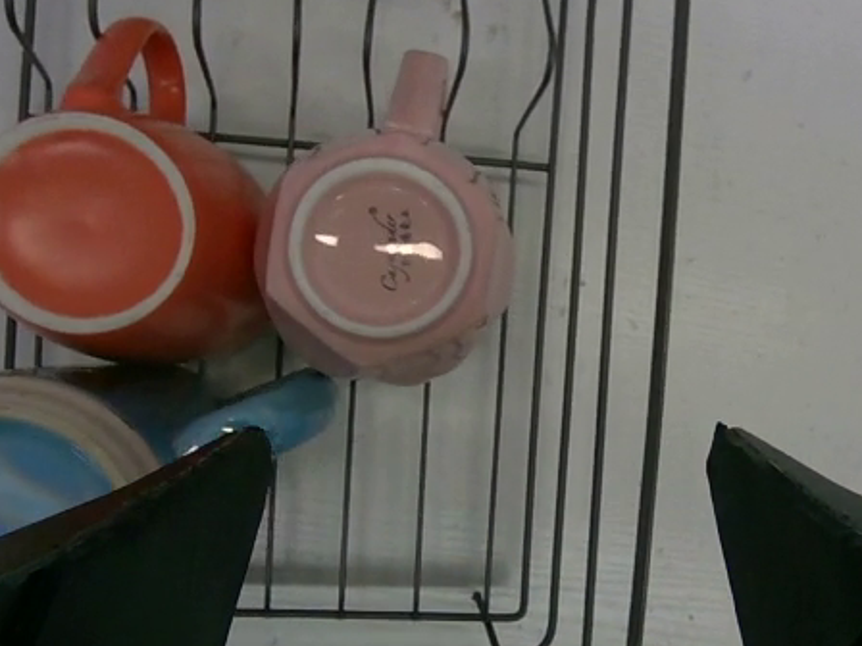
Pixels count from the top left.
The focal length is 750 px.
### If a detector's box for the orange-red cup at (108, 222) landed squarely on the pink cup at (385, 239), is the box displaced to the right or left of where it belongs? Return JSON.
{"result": "right"}

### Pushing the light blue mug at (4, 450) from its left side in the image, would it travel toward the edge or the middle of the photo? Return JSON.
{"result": "the middle"}

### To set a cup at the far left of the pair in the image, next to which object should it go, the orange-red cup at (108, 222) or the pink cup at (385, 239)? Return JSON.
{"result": "the orange-red cup"}

